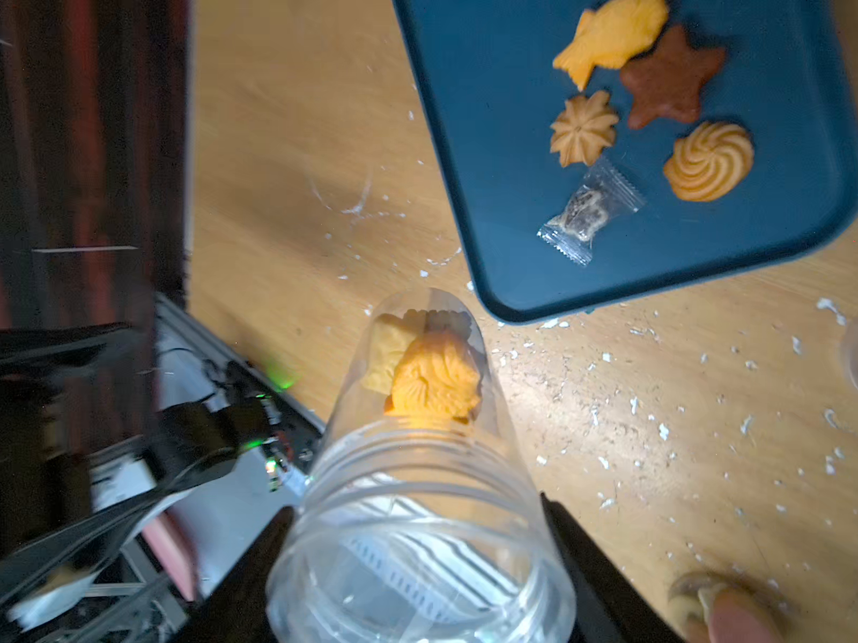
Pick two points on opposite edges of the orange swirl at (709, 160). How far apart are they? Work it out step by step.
Physical size ~ 3.8 cm
Edge pixels: (690, 133), (730, 189)
Apparent size = sqrt((730 - 690)**2 + (189 - 133)**2) = 69 px
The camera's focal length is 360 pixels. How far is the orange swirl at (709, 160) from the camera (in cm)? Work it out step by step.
Depth = focal length * physical size / apparent size = 360 * 3.8 / 69 = 19.8 cm
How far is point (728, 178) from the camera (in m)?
0.208
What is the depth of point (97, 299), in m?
0.566
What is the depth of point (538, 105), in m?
0.260
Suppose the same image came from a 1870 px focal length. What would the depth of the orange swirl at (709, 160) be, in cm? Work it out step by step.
Depth = focal length * physical size / apparent size = 1870 * 3.8 / 69 = 103.0 cm
